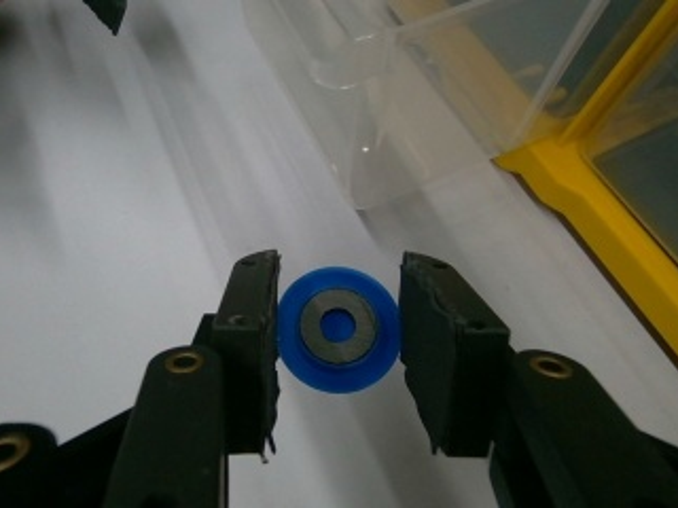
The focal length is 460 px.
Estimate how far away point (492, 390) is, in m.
0.070
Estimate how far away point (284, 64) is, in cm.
21.5
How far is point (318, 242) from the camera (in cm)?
19.2
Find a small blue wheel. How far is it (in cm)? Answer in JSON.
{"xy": [340, 322], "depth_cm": 8.7}
